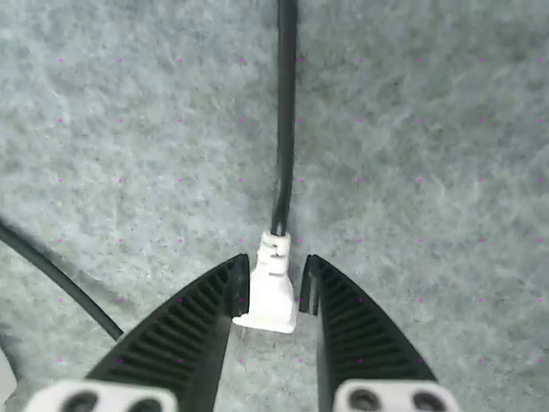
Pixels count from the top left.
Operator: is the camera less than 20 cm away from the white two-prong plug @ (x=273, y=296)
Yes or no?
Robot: Yes.
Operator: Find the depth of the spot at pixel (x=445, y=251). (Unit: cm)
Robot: 14
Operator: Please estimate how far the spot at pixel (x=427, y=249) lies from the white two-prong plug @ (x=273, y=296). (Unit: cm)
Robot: 6
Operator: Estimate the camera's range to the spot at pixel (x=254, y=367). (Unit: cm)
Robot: 17
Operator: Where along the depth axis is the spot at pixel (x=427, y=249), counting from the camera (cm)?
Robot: 14
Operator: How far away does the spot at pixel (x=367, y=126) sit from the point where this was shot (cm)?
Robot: 13
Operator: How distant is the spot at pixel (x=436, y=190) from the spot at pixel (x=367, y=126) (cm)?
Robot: 3
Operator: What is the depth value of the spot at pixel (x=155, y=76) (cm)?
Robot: 13
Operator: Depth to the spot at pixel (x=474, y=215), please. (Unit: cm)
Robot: 14
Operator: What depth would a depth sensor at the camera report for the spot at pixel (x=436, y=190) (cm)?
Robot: 14
